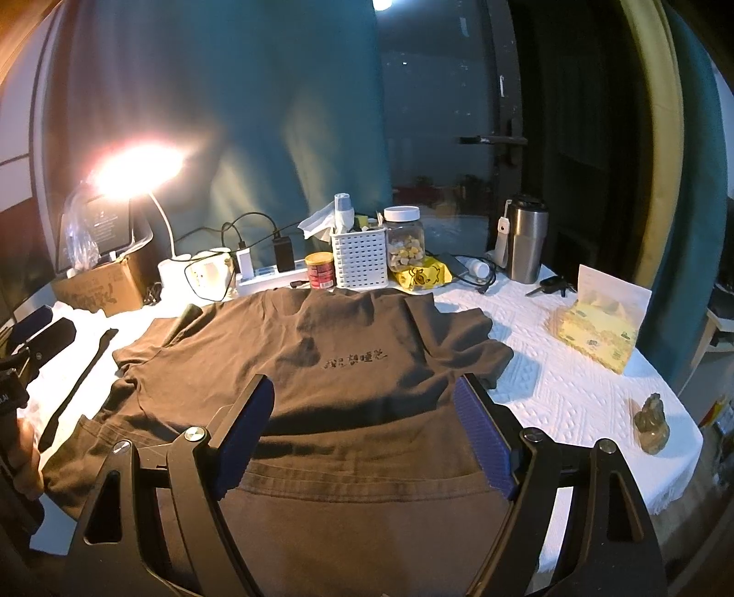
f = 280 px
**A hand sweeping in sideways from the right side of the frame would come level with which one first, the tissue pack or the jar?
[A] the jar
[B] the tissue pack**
[B]

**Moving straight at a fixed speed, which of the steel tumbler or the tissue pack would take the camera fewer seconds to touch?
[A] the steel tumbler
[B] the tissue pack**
[B]

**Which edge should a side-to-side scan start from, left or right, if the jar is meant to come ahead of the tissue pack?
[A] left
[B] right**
[A]

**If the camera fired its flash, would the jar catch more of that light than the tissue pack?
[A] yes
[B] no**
[B]

